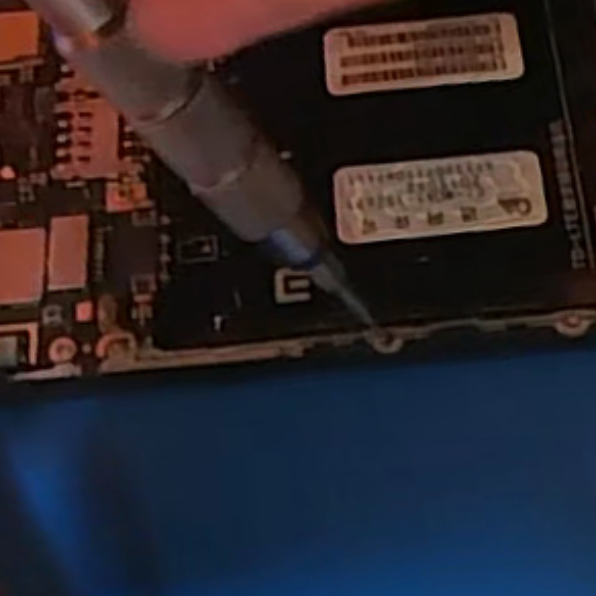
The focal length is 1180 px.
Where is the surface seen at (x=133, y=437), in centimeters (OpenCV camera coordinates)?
(-2.3, 1.9, 16.9)

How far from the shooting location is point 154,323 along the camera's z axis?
16.7cm

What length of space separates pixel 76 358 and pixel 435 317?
0.163 feet

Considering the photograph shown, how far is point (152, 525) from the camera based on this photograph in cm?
16.4

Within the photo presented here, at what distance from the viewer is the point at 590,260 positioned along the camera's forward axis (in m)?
0.165

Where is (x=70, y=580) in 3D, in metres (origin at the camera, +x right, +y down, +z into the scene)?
(-0.030, 0.037, 0.162)

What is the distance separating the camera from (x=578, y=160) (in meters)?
0.172

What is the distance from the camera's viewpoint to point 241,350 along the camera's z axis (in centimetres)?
16.4

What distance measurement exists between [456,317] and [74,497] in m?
0.058

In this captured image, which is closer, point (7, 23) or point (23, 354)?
point (23, 354)

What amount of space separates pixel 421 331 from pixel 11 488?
60mm

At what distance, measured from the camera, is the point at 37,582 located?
16.3 centimetres

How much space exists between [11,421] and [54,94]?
0.049 meters

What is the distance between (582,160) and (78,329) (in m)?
0.076

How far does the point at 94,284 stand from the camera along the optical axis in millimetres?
169

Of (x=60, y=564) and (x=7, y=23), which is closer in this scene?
(x=60, y=564)

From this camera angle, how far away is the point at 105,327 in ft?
0.549

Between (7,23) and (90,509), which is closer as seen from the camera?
(90,509)

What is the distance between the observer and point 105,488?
0.167 metres

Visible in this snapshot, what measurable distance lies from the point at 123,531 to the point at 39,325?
0.031m

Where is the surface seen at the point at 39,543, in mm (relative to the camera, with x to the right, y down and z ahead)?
(-34, 33, 165)
